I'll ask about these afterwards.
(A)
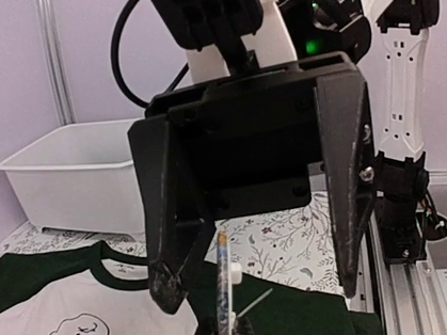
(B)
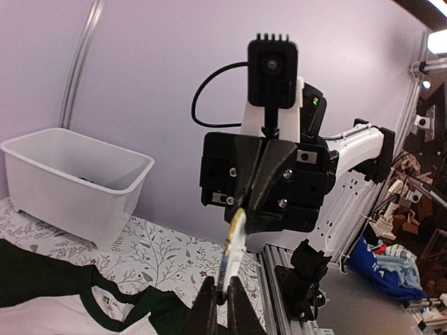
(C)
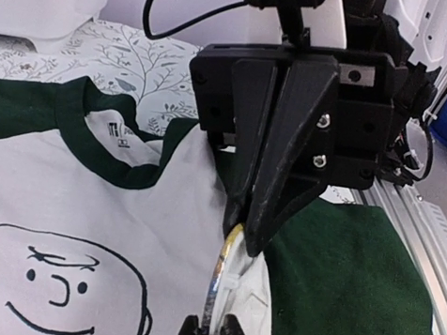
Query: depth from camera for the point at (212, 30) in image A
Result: The picture puts the point at (212, 30) in image A at a depth of 0.136 metres.
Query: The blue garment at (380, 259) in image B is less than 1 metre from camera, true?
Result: Yes
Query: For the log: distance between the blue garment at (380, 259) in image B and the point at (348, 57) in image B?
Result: Going straight from the blue garment at (380, 259) in image B to the point at (348, 57) in image B covers 0.695 metres.
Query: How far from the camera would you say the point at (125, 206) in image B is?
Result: The camera sees the point at (125, 206) in image B at a depth of 0.468 metres.
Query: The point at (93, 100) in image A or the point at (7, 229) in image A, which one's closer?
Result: Between the point at (7, 229) in image A and the point at (93, 100) in image A, the one that comes first in depth is the point at (7, 229) in image A.
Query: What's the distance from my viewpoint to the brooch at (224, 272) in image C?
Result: Along the camera's viewing axis, the brooch at (224, 272) in image C is 0.090 metres out.
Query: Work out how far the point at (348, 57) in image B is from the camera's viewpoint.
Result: Looking through the camera, the point at (348, 57) in image B is about 0.590 metres away.
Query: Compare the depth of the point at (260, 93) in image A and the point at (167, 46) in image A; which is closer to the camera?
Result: From the camera's viewpoint, the closer of the point at (260, 93) in image A and the point at (167, 46) in image A is the point at (260, 93) in image A.
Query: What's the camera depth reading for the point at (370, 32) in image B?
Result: The range from the camera to the point at (370, 32) in image B is 0.563 metres.
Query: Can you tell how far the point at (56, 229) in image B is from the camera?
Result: The picture puts the point at (56, 229) in image B at a depth of 0.453 metres.
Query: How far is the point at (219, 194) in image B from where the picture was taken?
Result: The depth of the point at (219, 194) in image B is 0.193 metres.
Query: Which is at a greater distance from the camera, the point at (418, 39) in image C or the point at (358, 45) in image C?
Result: Checking the point at (418, 39) in image C against the point at (358, 45) in image C, the farther from the camera turns out to be the point at (418, 39) in image C.
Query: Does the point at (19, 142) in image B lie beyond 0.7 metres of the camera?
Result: No
